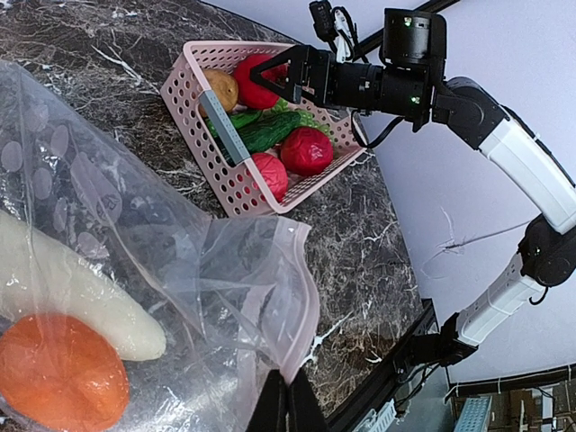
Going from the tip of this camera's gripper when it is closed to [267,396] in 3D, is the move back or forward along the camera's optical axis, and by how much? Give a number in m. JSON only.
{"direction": "back", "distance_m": 0.018}

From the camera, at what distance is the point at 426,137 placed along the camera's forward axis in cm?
71.5

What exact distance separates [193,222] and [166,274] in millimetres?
66

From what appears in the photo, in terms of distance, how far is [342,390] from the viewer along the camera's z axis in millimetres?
402

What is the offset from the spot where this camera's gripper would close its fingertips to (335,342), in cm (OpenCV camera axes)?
(7.8, 13.0, 33.1)

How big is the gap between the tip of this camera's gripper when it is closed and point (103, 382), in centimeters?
12.9

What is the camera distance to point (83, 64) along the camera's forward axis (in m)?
0.269

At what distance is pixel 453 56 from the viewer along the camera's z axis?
63.4 centimetres

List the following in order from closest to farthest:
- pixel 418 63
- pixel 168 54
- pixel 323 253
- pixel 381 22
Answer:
1. pixel 418 63
2. pixel 168 54
3. pixel 323 253
4. pixel 381 22

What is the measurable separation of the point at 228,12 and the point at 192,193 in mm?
401

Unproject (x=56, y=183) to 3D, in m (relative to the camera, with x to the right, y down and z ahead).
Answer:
(-0.196, -0.030, 0.220)

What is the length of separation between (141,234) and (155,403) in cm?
15.5

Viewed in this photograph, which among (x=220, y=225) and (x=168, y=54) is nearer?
(x=220, y=225)

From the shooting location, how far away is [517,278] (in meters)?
0.360

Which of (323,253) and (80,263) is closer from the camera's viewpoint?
(80,263)

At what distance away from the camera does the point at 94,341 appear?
0.158 metres

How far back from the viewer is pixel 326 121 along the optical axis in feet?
1.718

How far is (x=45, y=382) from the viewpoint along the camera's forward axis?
0.403 ft

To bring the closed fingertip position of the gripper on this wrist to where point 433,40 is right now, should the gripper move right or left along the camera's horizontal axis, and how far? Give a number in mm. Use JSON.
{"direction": "right", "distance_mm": 155}

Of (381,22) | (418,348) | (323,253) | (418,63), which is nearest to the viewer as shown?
(418,63)

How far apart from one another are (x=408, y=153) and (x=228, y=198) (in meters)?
0.590

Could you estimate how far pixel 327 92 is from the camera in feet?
1.057

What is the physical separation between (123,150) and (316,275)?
303mm

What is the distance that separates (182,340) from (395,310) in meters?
0.472

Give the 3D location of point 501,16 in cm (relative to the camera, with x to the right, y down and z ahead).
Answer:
(56.0, -50.6, 52.2)

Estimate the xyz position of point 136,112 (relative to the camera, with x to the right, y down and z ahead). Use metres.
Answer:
(-0.161, -0.118, 0.307)

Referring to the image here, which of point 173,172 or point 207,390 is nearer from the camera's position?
point 207,390
